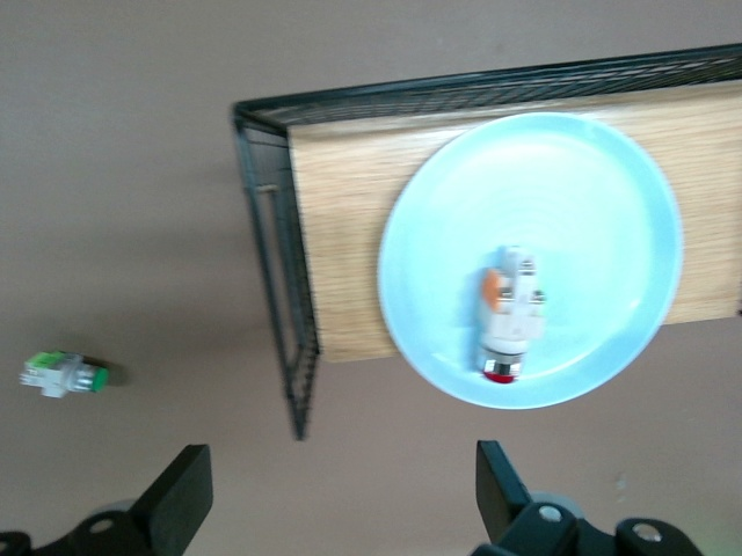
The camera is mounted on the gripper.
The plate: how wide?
about 0.188 metres

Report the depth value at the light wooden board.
about 0.267 metres

